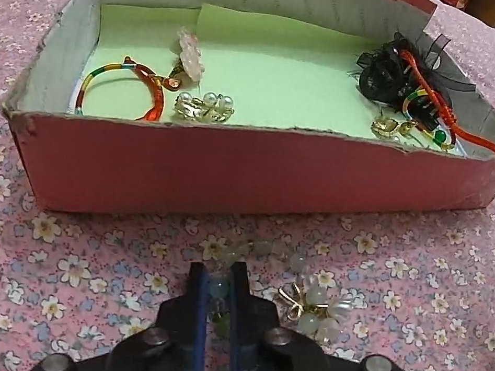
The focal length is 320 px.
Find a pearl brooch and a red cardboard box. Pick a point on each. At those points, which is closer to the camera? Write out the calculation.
Pearl brooch: at (205, 107), depth: about 15.8 cm
Red cardboard box: at (274, 181), depth: about 10.7 cm
Compare the depths: 10.7 < 15.8
Closer: red cardboard box
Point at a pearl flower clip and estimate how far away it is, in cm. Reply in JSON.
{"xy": [318, 305], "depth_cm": 11.2}
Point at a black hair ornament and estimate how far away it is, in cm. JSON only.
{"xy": [389, 77], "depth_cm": 18.7}
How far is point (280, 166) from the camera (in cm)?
10.1
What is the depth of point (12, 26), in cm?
19.3
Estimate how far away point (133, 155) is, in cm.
9.2
